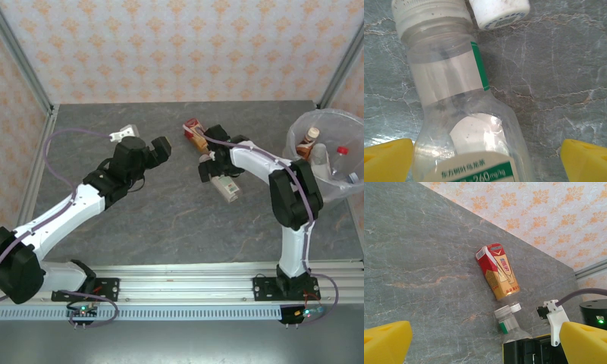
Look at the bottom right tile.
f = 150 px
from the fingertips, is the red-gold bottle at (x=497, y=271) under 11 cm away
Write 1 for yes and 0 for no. 0
